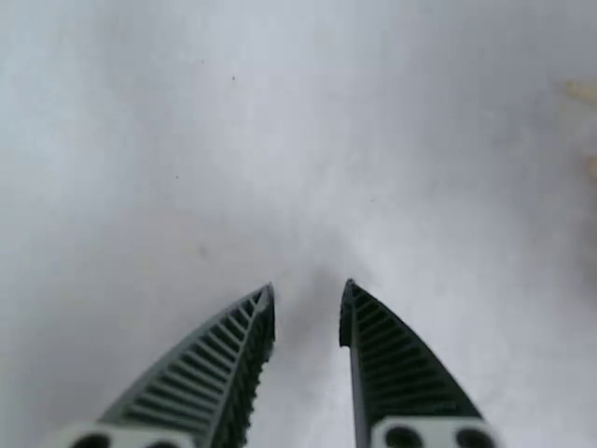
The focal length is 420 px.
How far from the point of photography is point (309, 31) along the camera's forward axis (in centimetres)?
15.5

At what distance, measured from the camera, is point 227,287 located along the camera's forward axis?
15.8cm

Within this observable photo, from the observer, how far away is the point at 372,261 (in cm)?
14.6

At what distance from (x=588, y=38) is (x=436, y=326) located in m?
0.10

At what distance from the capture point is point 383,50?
148 millimetres

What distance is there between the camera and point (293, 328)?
15.1 cm

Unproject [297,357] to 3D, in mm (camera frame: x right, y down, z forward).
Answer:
(0, 47, 151)

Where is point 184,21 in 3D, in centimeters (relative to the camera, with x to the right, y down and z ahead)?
(-4.5, -8.0, 16.6)

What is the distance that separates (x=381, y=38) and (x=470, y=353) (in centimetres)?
11.1

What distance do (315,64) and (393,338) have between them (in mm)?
102

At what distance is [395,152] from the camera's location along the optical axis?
14.6 centimetres

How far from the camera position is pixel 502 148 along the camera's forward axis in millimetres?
138

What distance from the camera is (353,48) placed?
0.495 feet

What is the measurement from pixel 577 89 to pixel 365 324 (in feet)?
0.34

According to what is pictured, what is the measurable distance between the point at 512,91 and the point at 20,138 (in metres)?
0.19

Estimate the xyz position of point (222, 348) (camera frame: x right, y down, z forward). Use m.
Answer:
(-0.019, 0.030, 0.104)

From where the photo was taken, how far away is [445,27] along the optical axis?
5.65 inches

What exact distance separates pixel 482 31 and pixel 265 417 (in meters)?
0.15
